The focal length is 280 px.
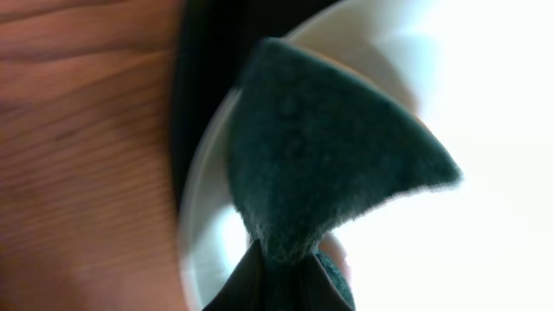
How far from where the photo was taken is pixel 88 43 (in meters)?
0.11

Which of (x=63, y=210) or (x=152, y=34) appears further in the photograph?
(x=63, y=210)

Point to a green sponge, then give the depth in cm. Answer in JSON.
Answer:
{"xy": [320, 148], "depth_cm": 9.9}

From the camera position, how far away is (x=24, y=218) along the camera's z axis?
13.3 cm

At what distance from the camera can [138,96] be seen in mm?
114

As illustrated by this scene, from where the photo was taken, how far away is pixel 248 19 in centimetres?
10.3

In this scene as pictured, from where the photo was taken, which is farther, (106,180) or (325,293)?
(106,180)

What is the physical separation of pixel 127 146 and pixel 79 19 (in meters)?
0.05

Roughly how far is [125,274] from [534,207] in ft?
0.60

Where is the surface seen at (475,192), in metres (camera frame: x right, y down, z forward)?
(0.078, 0.014, 0.111)

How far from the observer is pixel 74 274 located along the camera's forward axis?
0.458ft

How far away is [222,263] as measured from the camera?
0.12m

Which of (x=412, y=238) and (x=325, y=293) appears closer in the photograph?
(x=325, y=293)

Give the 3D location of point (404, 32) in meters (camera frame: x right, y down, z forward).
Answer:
(0.044, -0.043, 0.098)

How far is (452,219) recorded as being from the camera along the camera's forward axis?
11.4 cm

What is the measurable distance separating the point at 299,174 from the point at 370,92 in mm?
40

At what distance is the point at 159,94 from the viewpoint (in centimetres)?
11.3

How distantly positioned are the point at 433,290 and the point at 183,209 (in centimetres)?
11.5
